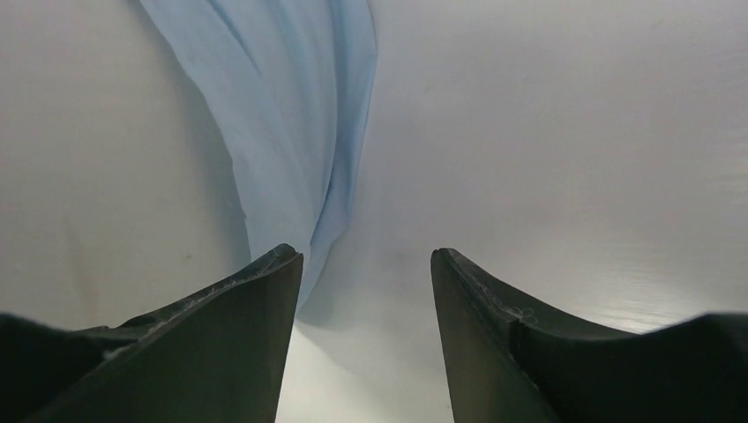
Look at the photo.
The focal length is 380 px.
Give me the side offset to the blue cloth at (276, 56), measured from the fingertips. left: 7.1 centimeters
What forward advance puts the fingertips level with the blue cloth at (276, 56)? 19.6 centimeters
